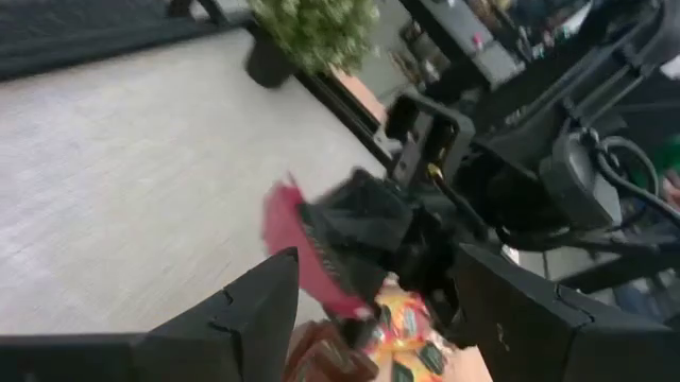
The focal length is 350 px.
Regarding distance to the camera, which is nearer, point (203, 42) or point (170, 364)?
point (170, 364)

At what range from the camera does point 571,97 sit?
0.949 ft

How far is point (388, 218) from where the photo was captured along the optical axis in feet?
0.661

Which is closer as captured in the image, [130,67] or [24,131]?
[24,131]

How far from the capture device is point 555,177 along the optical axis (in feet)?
0.692

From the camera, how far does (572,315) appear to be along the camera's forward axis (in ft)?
0.200

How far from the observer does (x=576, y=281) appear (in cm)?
60.5

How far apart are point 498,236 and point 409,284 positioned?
0.076 metres

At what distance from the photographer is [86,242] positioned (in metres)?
0.263

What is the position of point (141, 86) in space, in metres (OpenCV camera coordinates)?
(-0.217, -0.117, 0.369)

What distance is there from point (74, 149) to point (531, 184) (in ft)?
1.192

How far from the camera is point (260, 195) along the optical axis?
15.54 inches

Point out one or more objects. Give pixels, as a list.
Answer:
- red sachet (288,239)

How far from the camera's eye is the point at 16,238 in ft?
0.784

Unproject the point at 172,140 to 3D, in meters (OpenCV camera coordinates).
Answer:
(-0.178, -0.056, 0.358)

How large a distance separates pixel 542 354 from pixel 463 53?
1.000 m

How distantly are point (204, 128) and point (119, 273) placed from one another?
0.615 ft

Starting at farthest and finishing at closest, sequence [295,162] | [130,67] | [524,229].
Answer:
[295,162], [130,67], [524,229]
